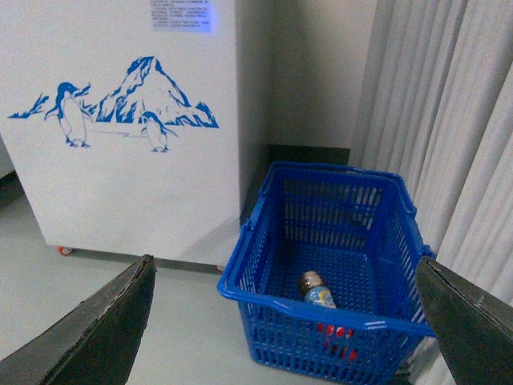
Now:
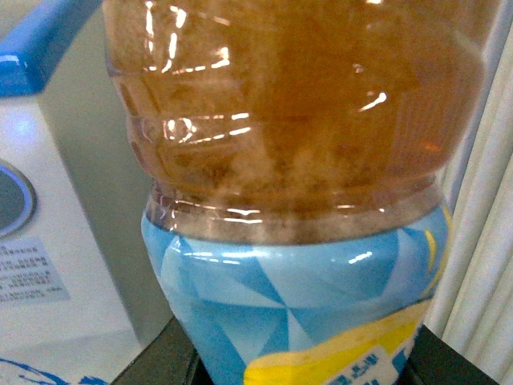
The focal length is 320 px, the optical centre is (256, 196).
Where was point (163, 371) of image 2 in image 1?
on the gripper
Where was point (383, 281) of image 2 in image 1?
moved
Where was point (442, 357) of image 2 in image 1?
on the gripper
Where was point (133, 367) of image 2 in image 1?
on the gripper
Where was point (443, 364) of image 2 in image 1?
on the gripper
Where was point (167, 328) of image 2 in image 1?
on the gripper
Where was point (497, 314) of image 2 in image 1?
out of view
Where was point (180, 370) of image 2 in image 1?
on the gripper
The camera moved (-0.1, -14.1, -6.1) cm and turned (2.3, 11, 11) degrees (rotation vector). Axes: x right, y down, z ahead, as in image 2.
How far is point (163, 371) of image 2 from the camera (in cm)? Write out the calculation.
Match in image 1: it moves with the camera, so can't triangulate
Depth by eye ≈ 6.0 cm
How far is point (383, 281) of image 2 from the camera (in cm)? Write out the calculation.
Match in image 1: it moved, so can't triangulate
Depth by eye ≈ 6.8 cm
